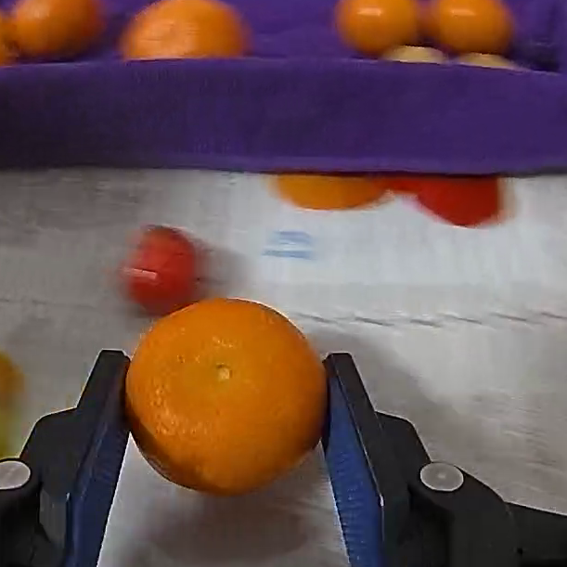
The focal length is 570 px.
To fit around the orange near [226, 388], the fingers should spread 3.8 centimeters.
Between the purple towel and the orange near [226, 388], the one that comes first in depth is the orange.
